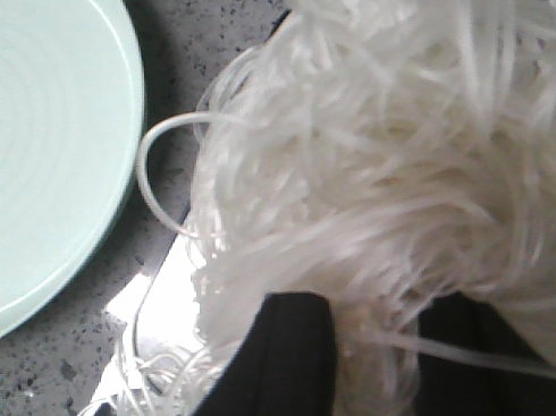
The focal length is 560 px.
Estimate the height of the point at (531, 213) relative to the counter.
9.2 cm
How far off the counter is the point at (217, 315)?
7.8 cm
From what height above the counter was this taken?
20.7 cm
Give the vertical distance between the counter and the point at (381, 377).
10.3 cm
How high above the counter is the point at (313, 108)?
9.4 cm
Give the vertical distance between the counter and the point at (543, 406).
12.7 cm
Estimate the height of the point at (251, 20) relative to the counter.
0.0 cm
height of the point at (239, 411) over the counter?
12.9 cm
